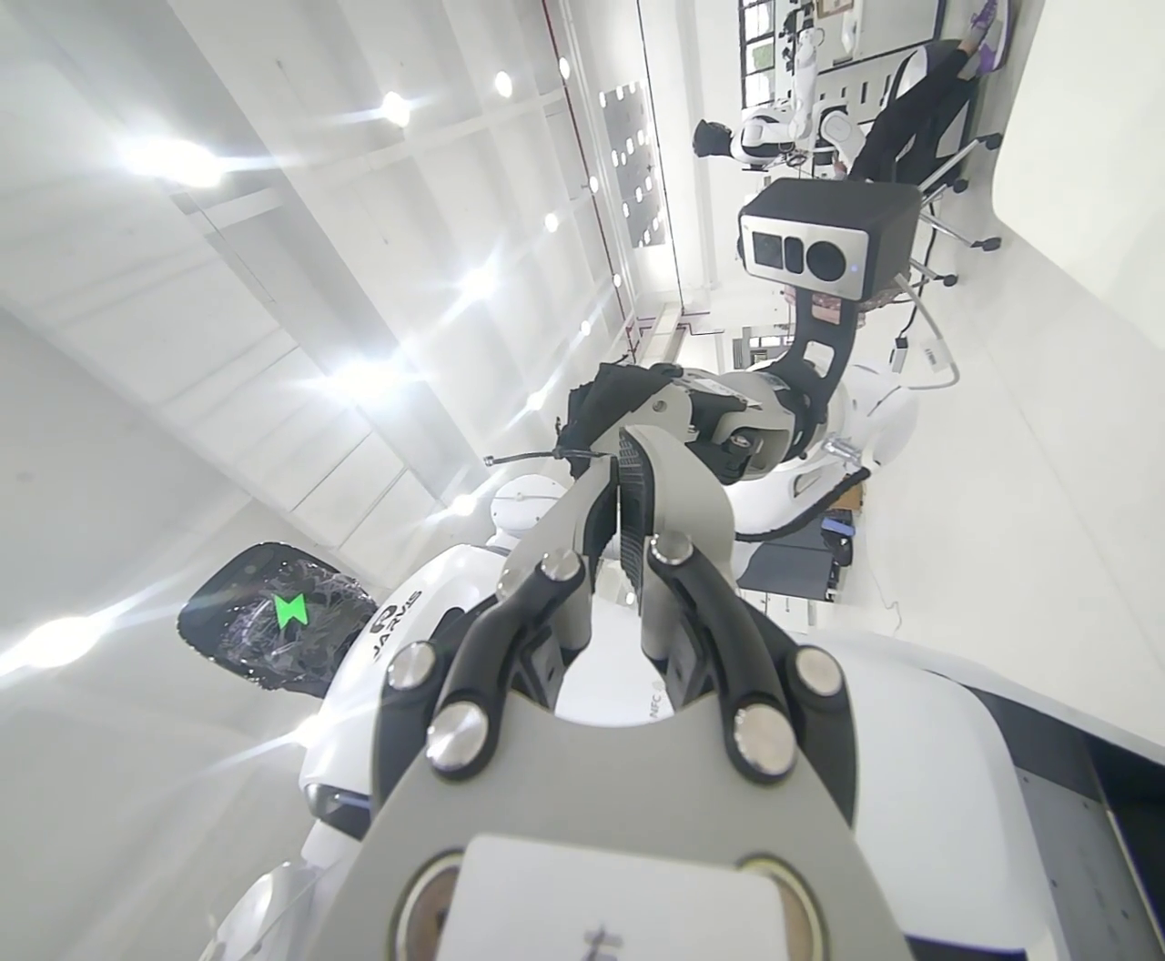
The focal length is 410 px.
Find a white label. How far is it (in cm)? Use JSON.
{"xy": [528, 899], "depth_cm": 4.4}
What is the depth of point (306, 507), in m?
2.656
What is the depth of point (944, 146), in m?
2.035
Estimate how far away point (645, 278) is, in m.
6.264
